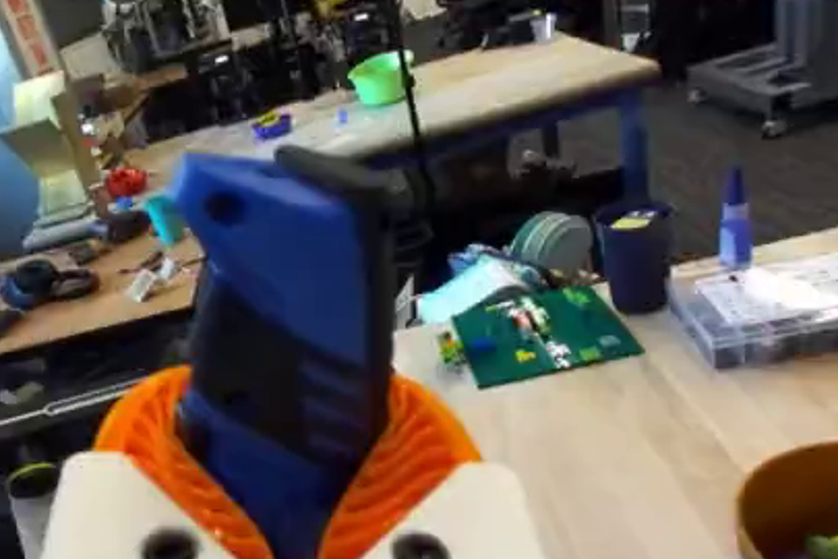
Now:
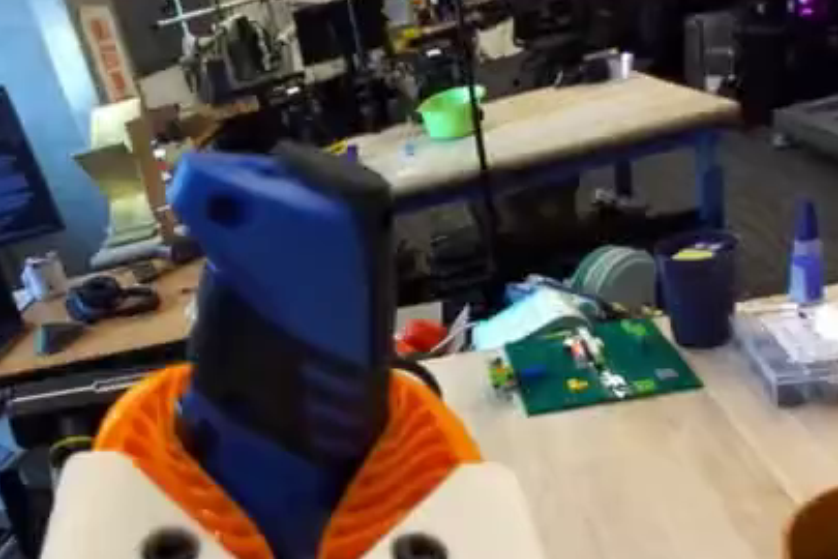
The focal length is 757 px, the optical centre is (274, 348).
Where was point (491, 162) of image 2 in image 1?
[424, 129]
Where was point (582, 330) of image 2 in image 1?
[526, 300]
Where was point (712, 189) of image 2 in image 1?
[637, 150]
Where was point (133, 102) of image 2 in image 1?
[56, 75]
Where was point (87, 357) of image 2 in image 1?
[28, 344]
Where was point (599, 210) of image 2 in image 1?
[529, 171]
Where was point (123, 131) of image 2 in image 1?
[48, 106]
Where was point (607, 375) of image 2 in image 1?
[552, 345]
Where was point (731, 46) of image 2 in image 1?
[646, 4]
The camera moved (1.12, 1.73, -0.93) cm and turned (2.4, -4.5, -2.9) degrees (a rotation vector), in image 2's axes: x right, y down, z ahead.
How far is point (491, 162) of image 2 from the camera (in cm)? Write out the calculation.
In image 1: (424, 129)
Lens distortion: small
Corrected for the turn = (424, 129) rotated by (-2.4, 4.5, 2.9) degrees = (495, 168)
Disparity in y = 168 - 162 = 6 px, too small to triangulate
Depth by eye ≈ 212.1 cm
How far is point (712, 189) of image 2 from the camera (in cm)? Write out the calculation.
In image 1: (637, 150)
Lens distortion: small
Corrected for the turn = (637, 150) rotated by (-2.4, 4.5, 2.9) degrees = (718, 197)
Disparity in y = 197 - 189 = 8 px, too small to triangulate
Depth by eye ≈ 201.5 cm
